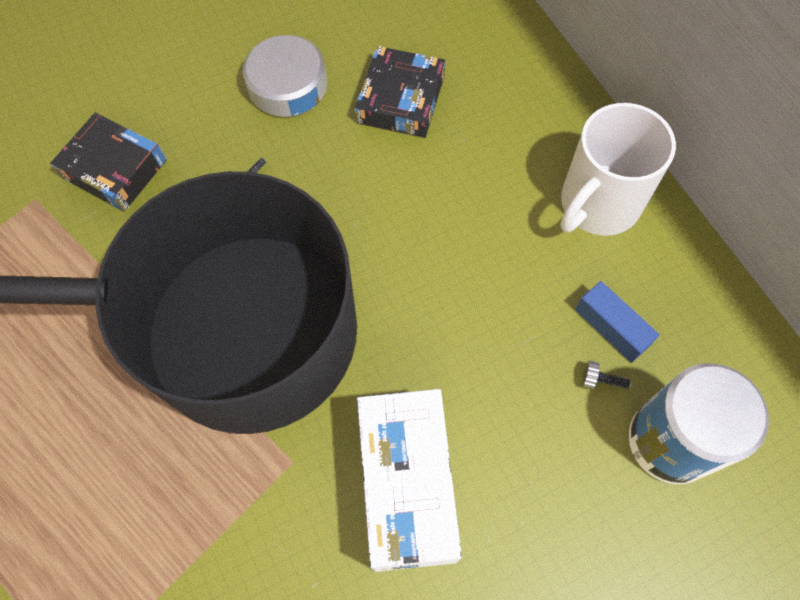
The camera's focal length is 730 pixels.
Check which of the bolt at (x=602, y=377) and the box at (x=400, y=91) is farther from the camera.

the box

how about the can at (x=285, y=75), is it farther than 2000 mm from the camera
(Y/N)

N

Camera-to-point (x=303, y=99) range?

751 mm

Is point (x=245, y=203) at a shallower depth than point (x=722, y=458)? (Y/N)

N

Which one is more in the foreground, point (x=87, y=269) or point (x=347, y=24)?

point (x=87, y=269)

Check whether the distance from the camera to point (x=253, y=161) exceeds 1600 mm. (Y/N)

N

Report the depth value at point (x=268, y=295).

689 mm

How far is the bolt at (x=602, y=377) from the can at (x=285, y=75)?

434 mm

